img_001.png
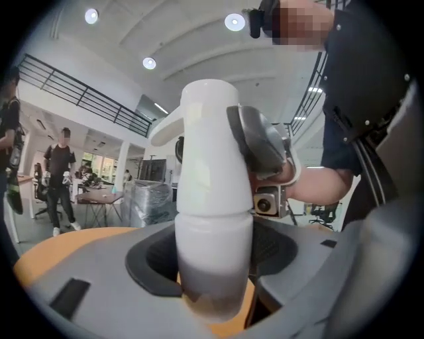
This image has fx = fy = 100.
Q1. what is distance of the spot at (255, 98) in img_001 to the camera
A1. 19.4 feet

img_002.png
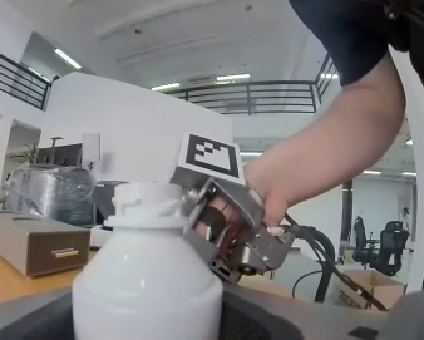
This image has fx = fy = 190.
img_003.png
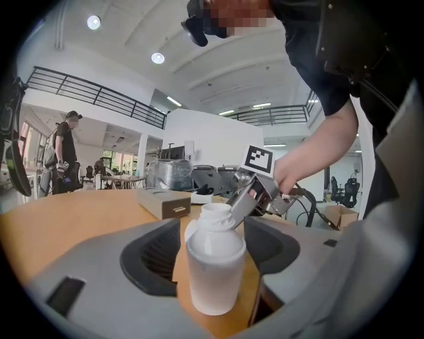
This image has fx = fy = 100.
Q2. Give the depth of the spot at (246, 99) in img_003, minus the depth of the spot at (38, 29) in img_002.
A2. 11.9 feet

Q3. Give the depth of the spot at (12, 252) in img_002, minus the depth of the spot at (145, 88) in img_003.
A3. -13.6 feet

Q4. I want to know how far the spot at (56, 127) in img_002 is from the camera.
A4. 12.9 feet

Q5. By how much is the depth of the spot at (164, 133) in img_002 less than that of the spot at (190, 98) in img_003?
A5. 11.7 feet

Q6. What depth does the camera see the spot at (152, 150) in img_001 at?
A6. 15.5 feet

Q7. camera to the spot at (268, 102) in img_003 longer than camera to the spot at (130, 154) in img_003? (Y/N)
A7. N

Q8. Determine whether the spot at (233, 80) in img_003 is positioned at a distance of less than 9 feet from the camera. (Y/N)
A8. N

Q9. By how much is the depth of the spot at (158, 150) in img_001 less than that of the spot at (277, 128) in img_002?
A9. 2.3 feet

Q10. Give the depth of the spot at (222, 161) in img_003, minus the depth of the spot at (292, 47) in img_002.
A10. -9.9 feet

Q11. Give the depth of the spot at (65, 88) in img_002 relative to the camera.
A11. 13.7 feet

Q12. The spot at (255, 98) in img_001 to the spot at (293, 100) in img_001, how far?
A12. 8.5 feet

